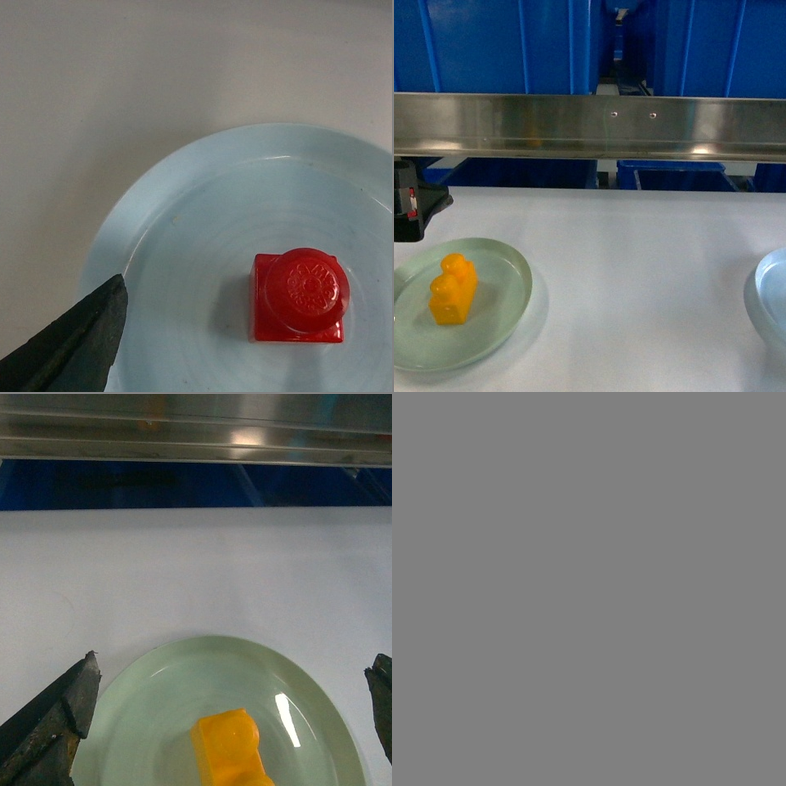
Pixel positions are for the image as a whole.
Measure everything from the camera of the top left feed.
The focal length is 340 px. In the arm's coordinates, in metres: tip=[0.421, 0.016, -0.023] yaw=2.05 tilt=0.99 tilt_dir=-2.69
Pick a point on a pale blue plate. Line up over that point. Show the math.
Pale blue plate: pixel (173, 221)
Spot straight below the gripper: (264, 292)
Error right in the image: about -0.040 m
Error up in the image: about 0.045 m
Image right, in the arm's axes = (cos(yaw), sin(yaw)) = (cos(2.05), sin(2.05)) = (-0.461, 0.887)
Image up, in the arm's axes = (-sin(yaw), cos(yaw)) = (-0.887, -0.461)
Move = error right * image right + error up * image up = -0.040 * (-0.461, 0.887) + 0.045 * (-0.887, -0.461) = (-0.021, -0.056) m
Target = tip + move = (0.421, 0.016) + (-0.021, -0.056) = (0.400, -0.040) m
Length of the move = sqrt((-0.021)^2 + (-0.056)^2) = 0.060 m
Lined up to begin with (within 0.02 m)? 0.060 >= 0.02, so no
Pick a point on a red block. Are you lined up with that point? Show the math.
Red block: pixel (299, 295)
Spot straight below the gripper: (264, 292)
Error right in the image: about 0.011 m
Error up in the image: about -0.001 m
Image right, in the arm's axes = (cos(yaw), sin(yaw)) = (cos(2.05), sin(2.05)) = (-0.461, 0.887)
Image up, in the arm's axes = (-sin(yaw), cos(yaw)) = (-0.887, -0.461)
Move = error right * image right + error up * image up = 0.011 * (-0.461, 0.887) + (-0.001) * (-0.887, -0.461) = (-0.004, 0.010) m
Target = tip + move = (0.421, 0.016) + (-0.004, 0.010) = (0.417, 0.026) m
Length of the move = sqrt((-0.004)^2 + 0.010^2) = 0.011 m
Lined up (within 0.02 m)? 0.011 < 0.02, so yes
